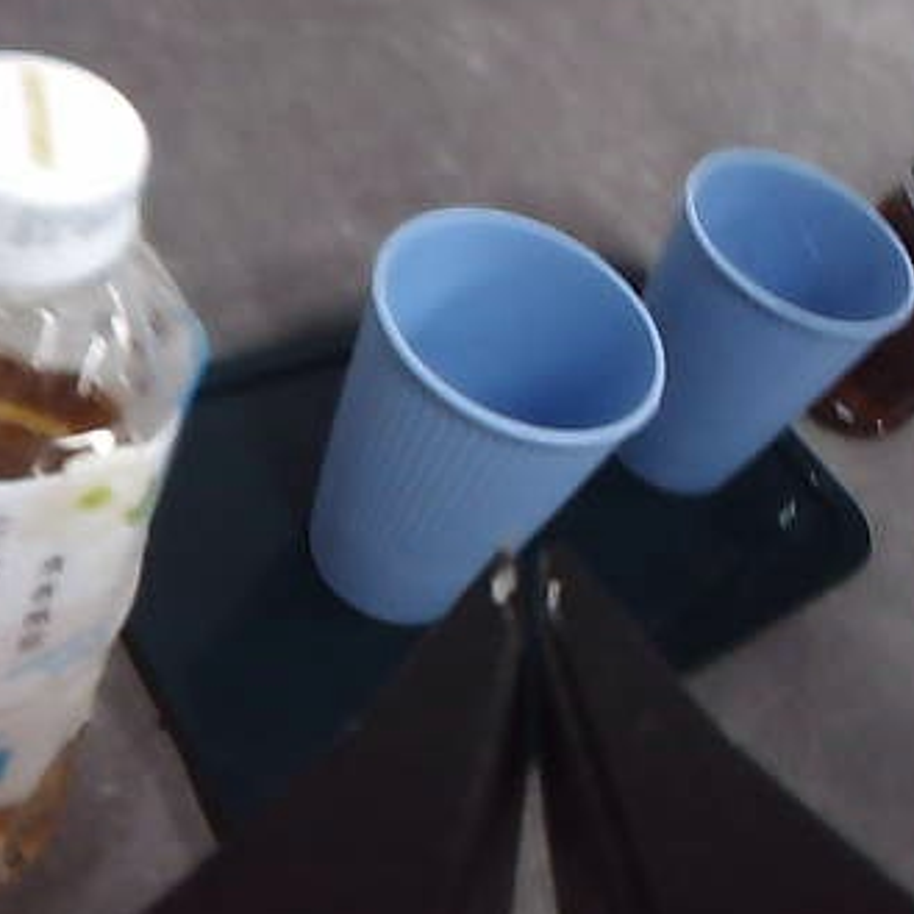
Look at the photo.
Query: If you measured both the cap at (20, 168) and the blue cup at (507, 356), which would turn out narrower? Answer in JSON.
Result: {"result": "cap"}
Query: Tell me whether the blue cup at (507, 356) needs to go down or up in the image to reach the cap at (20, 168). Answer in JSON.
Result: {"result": "up"}
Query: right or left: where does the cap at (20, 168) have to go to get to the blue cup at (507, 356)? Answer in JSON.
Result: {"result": "right"}
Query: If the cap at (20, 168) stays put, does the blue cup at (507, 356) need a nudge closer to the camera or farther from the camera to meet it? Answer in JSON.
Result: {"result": "closer"}
